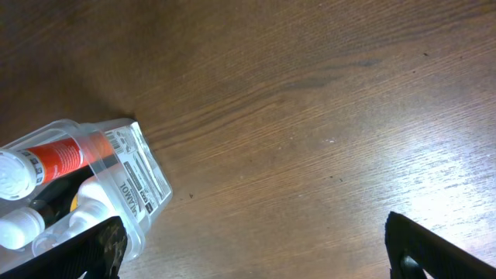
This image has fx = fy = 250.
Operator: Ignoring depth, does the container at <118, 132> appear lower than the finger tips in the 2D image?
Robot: No.
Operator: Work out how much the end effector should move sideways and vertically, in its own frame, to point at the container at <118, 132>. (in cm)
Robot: It's 13.0 cm left and 2.8 cm down in the gripper's frame.
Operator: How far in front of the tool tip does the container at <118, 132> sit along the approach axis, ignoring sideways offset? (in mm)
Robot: 160 mm along the approach axis.
